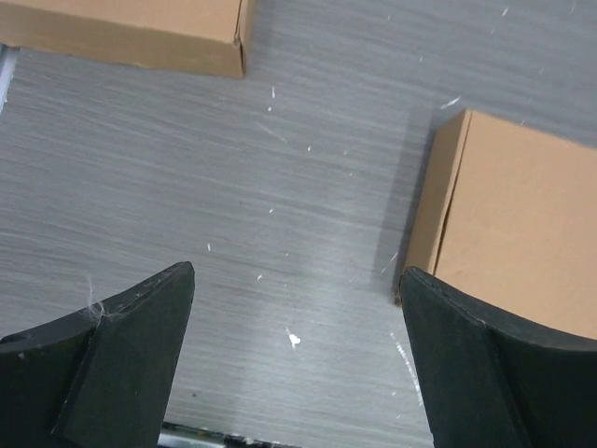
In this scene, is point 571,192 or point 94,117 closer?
point 571,192

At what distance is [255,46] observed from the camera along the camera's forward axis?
370 millimetres

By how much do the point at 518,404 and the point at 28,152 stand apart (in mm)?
419

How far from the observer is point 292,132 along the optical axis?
14.45 inches

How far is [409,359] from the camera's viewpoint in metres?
0.363

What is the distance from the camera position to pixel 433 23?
1.272 ft

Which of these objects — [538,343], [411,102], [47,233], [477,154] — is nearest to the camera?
[538,343]

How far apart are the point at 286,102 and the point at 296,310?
0.207m

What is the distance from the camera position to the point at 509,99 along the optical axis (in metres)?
0.391

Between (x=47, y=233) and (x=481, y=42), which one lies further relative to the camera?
(x=481, y=42)

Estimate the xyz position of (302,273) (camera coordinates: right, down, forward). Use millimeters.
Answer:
(4, 47, 359)

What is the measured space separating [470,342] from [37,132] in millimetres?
406

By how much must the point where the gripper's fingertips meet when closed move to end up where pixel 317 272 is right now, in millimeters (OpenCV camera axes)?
(21, 29, 211)

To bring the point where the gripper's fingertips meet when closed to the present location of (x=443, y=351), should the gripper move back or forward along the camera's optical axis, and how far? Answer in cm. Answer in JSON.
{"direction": "back", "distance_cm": 4.5}

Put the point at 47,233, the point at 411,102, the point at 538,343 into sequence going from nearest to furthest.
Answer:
the point at 538,343 → the point at 47,233 → the point at 411,102

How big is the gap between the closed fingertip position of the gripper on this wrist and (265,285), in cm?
21.2

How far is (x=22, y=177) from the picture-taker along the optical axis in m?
0.342

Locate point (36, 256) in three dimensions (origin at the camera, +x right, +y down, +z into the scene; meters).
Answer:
(-0.245, 0.028, 0.338)

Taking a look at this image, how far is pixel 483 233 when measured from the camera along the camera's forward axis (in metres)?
0.313

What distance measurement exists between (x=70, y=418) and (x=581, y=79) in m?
0.525

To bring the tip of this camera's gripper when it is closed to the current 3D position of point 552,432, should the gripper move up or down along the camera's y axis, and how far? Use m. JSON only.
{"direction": "down", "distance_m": 0.019}

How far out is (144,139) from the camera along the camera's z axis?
354mm

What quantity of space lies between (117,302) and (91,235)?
0.285 metres

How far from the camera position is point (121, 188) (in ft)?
1.145

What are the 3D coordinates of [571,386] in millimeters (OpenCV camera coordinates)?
(42, 25, 56)
